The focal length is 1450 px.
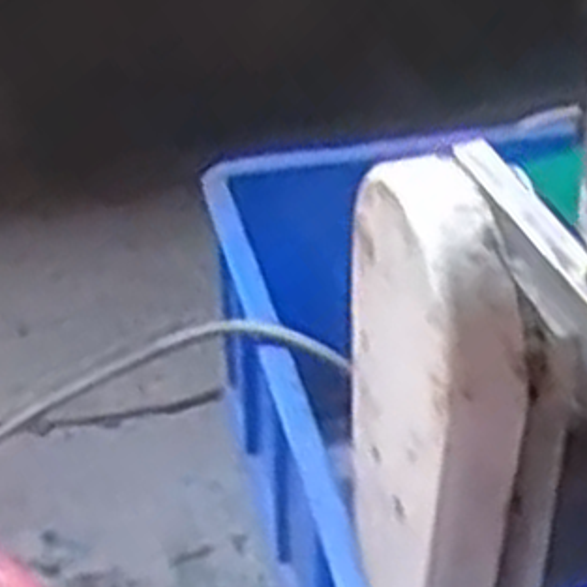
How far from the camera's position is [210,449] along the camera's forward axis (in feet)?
3.592

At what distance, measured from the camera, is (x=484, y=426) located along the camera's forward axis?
512 mm

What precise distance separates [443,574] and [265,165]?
19.55 inches

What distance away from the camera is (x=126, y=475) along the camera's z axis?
1083mm

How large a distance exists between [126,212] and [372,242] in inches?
31.38

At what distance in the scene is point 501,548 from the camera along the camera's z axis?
0.584 metres

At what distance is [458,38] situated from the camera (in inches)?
57.64

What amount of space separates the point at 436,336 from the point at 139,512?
59.2 centimetres

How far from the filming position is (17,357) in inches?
46.51

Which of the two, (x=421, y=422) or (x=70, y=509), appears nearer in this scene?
(x=421, y=422)

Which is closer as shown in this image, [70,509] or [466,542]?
[466,542]

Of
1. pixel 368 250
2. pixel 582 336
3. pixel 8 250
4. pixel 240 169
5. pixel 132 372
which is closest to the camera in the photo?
pixel 582 336

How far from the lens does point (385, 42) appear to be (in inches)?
56.58

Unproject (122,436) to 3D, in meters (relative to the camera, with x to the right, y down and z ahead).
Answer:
(-0.130, 0.109, 1.116)

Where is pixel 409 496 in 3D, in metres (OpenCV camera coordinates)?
(0.048, 0.084, 0.599)

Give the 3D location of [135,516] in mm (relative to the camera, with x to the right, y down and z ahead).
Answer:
(-113, 161, 1050)

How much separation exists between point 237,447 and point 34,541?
16.2cm

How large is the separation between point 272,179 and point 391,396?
46.1 centimetres

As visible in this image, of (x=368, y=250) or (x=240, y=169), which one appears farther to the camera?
(x=240, y=169)

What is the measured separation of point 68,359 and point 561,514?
0.685 metres

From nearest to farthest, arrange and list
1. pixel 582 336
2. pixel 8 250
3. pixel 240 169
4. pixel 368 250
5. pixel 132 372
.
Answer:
pixel 582 336, pixel 368 250, pixel 240 169, pixel 132 372, pixel 8 250

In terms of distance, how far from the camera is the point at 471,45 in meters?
1.476

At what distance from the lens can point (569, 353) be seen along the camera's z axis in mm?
518
